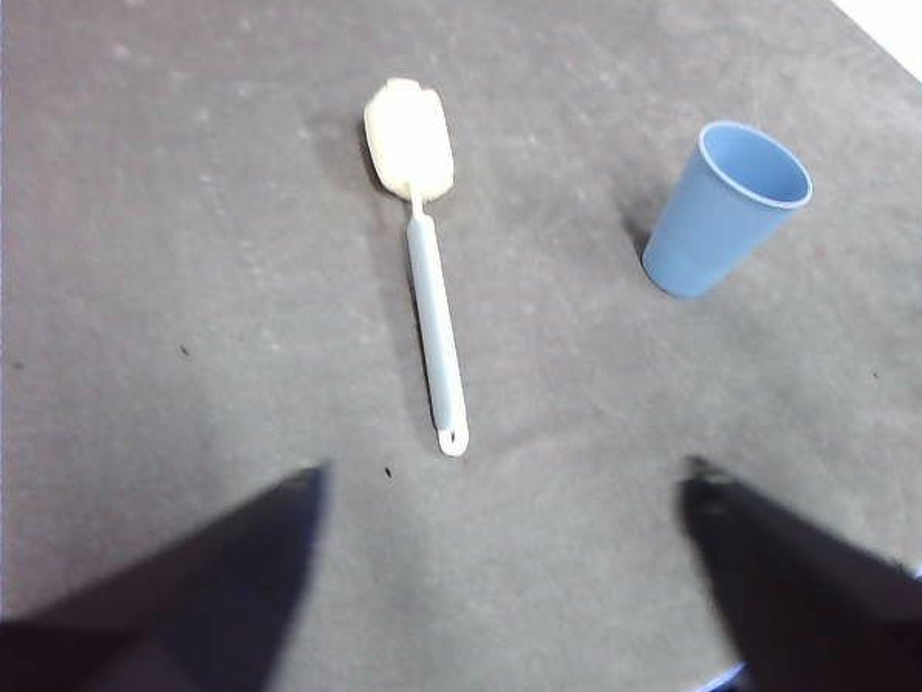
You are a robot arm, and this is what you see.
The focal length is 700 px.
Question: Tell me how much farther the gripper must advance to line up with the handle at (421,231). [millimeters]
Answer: About 336 mm.

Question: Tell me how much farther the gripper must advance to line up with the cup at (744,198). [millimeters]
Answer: About 326 mm.

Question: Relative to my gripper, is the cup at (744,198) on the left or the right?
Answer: Right.

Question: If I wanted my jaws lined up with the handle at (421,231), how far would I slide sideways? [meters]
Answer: Left by 0.055 m.

